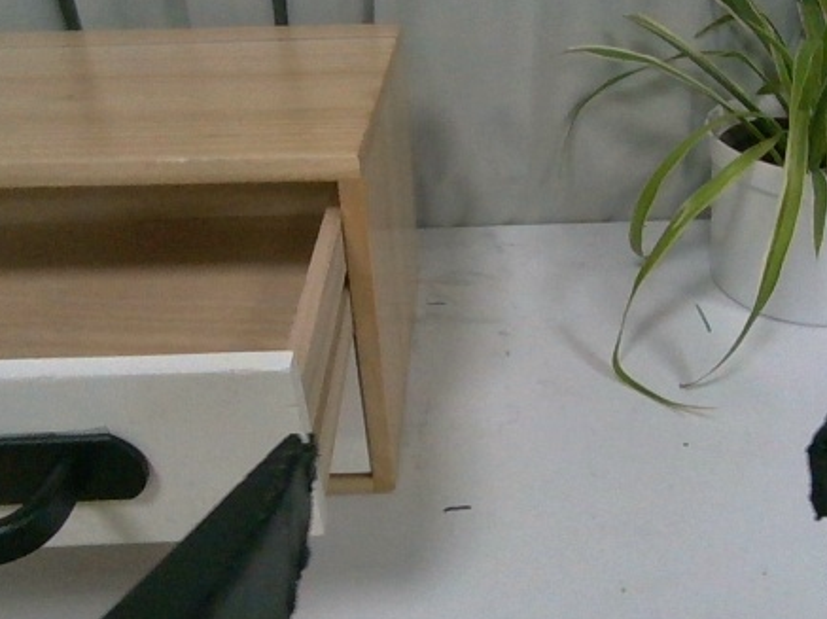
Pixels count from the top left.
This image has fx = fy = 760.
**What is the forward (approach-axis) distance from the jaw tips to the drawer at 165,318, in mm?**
225 millimetres

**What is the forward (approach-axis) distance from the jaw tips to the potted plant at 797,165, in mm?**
367 millimetres

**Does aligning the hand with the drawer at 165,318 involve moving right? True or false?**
false

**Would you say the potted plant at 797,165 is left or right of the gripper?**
right

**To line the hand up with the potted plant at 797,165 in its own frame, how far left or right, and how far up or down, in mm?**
right by 196 millimetres and down by 110 millimetres

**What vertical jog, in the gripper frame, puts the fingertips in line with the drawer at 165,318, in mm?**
down by 132 millimetres

